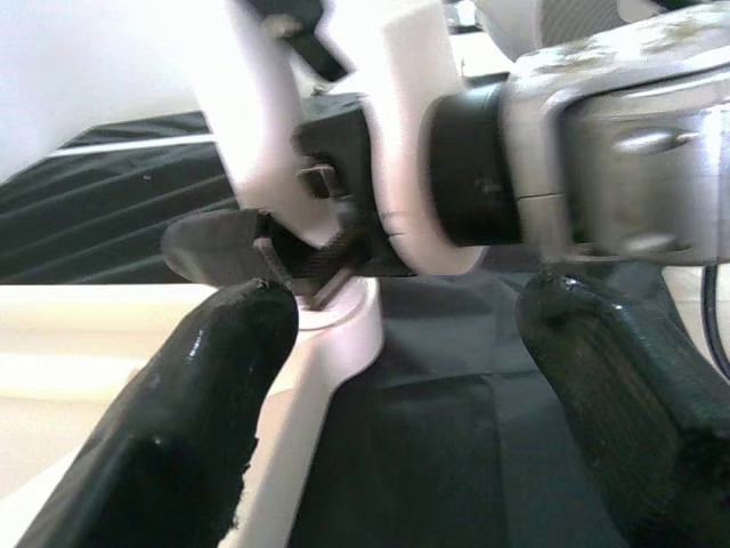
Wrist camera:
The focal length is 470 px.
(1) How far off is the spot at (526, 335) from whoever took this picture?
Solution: 0.096 m
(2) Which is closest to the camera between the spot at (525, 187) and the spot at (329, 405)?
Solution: the spot at (525, 187)
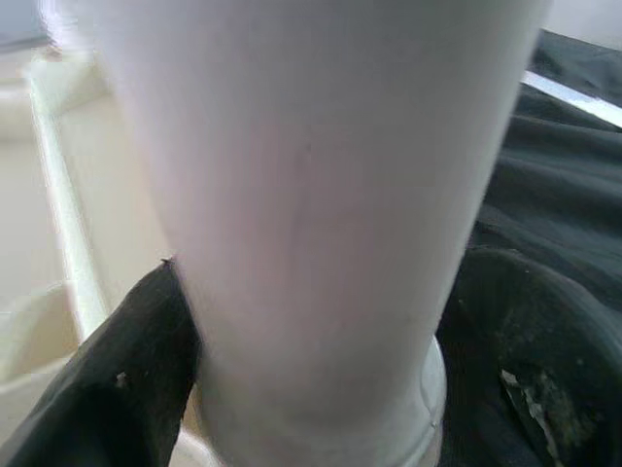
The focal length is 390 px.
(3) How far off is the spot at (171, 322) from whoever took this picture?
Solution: 0.065 m
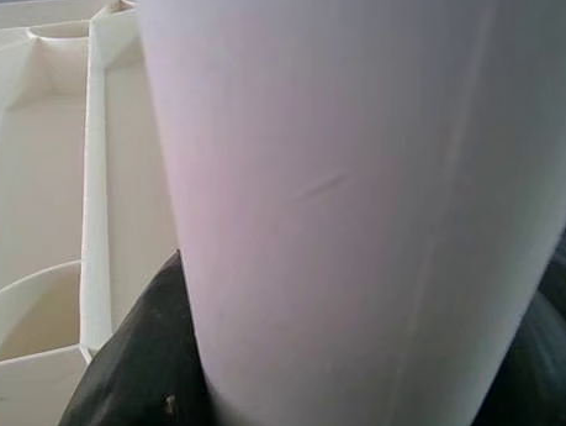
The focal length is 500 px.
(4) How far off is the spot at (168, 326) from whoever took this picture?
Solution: 0.063 m
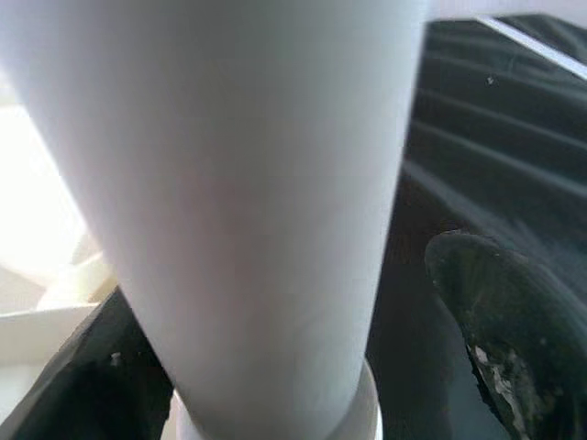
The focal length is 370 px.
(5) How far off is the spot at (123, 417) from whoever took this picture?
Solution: 0.063 m
